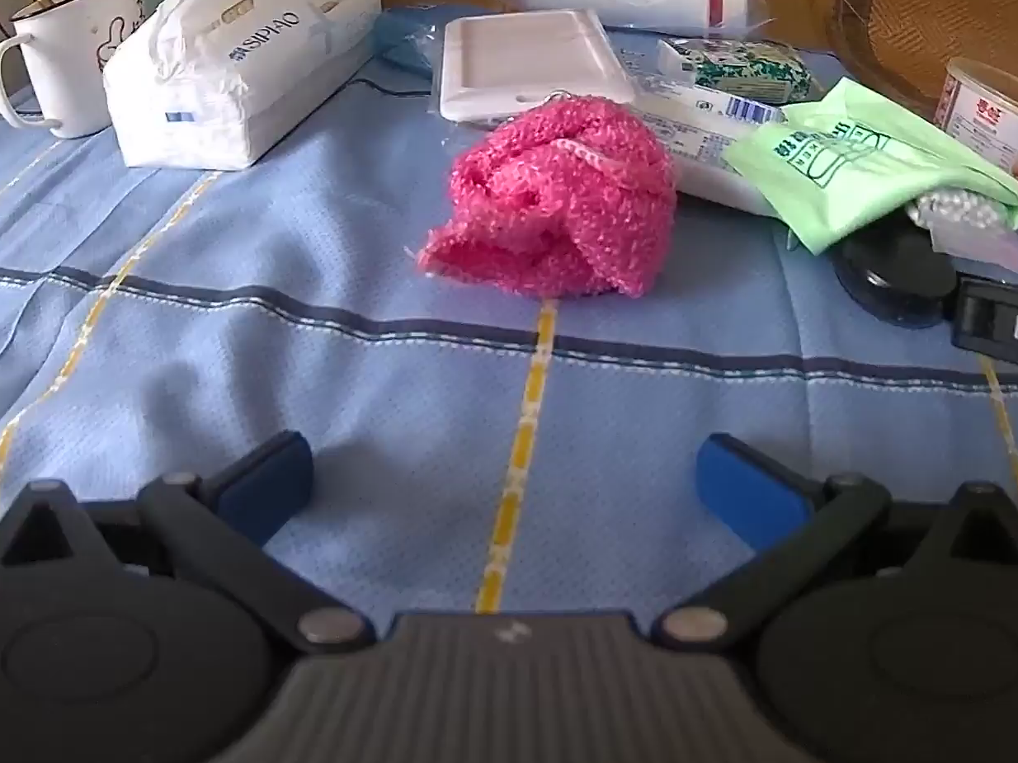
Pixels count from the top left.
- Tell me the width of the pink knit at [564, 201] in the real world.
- roughly 6.6 cm
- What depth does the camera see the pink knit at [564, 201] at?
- roughly 16.4 cm
